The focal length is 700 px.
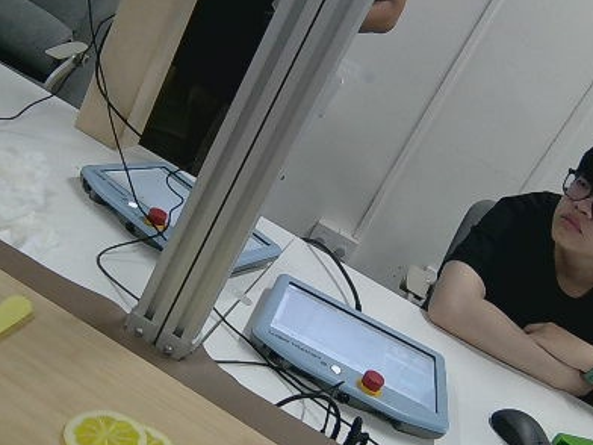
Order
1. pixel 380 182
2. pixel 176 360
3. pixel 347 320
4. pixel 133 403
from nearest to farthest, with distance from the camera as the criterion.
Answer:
pixel 133 403, pixel 176 360, pixel 347 320, pixel 380 182

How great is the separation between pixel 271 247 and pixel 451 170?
1.46 metres

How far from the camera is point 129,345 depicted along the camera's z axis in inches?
25.06

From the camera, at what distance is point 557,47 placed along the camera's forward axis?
230.0cm

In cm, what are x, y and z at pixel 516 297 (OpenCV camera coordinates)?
(41.9, 14.3, 133.1)

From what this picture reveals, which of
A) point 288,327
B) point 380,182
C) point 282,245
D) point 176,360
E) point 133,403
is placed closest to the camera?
point 133,403

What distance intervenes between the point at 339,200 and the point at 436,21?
2.322ft

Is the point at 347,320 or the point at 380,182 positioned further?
the point at 380,182

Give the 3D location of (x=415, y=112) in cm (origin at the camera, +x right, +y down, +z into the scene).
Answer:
(41.4, -38.2, 246.3)

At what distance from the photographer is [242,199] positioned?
597mm

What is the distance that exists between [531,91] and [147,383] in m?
2.07

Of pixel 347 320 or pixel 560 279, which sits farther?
pixel 560 279

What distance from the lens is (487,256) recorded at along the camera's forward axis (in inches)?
52.21

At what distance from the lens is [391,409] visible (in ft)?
2.98

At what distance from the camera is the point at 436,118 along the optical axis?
245.1 cm

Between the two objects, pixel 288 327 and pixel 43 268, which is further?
pixel 288 327

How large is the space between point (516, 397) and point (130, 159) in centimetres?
81.2

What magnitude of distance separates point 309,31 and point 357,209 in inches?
81.84

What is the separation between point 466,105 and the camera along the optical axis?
2.42m

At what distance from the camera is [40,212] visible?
0.95 metres

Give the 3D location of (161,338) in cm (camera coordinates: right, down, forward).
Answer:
(-12.6, 10.8, 64.8)

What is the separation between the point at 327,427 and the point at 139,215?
0.44m

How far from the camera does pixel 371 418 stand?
918 millimetres
